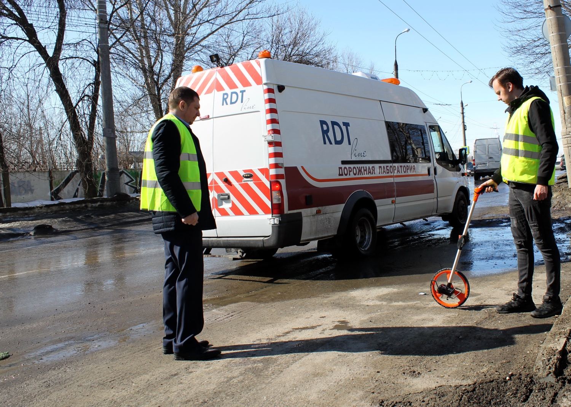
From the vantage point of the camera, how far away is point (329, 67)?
1136 inches

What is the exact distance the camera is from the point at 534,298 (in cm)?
457

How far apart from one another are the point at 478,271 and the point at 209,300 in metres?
3.20

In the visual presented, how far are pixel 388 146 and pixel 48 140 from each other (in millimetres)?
15959

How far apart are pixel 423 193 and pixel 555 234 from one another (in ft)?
7.49

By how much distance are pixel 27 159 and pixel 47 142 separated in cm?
116

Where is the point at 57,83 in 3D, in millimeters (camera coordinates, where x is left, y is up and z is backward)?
(8020, 4220, -17625)

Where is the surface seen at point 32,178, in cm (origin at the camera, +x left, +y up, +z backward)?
(1084, 105, -2150)

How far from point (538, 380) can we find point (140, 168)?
29946 millimetres

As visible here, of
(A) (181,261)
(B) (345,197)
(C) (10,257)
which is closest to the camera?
(A) (181,261)

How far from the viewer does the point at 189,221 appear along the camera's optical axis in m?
3.51

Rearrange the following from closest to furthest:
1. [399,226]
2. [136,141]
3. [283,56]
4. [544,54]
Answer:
[399,226]
[544,54]
[283,56]
[136,141]

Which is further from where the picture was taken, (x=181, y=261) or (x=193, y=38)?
(x=193, y=38)

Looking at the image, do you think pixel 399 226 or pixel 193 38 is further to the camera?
pixel 193 38

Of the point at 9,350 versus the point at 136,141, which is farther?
the point at 136,141

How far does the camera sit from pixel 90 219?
604 inches

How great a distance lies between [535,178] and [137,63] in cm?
1737

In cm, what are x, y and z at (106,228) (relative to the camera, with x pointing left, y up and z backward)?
(501, -70, -1405)

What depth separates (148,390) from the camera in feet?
10.1

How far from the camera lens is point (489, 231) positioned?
9328 millimetres

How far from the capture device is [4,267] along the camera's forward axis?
8.40m

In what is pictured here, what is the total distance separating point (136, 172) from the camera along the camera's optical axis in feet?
91.6

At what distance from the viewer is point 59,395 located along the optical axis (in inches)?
123
